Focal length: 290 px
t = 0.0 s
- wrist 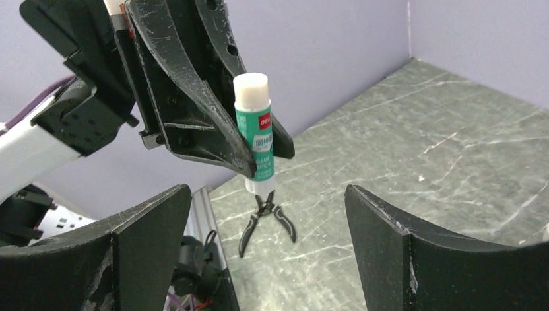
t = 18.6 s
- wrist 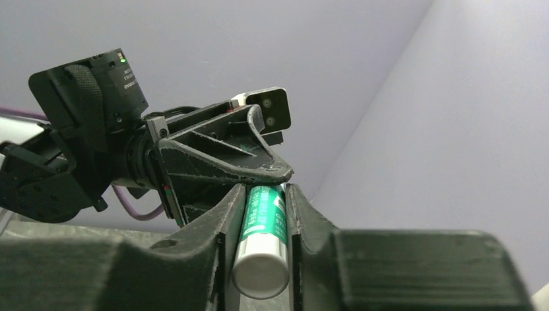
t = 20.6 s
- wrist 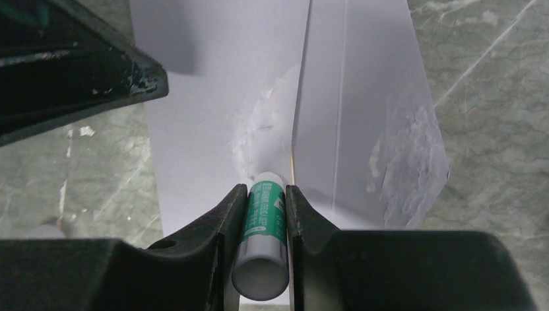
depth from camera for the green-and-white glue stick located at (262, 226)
approximately 0.109 m
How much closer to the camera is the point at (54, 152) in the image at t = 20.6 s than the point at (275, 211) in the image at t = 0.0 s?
0.480 m
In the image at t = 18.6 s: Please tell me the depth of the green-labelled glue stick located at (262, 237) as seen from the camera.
approximately 0.103 m
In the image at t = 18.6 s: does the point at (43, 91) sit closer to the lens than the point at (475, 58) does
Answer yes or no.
yes
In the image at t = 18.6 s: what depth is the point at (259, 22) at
approximately 0.588 m
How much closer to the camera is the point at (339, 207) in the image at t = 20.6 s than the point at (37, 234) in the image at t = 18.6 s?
0.424 m
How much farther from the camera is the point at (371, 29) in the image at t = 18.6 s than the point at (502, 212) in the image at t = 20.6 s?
0.496 m
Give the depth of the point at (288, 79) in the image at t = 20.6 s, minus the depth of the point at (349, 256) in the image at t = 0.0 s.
-0.364 m
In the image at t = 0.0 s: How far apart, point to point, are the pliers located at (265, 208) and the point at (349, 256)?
approximately 0.228 m
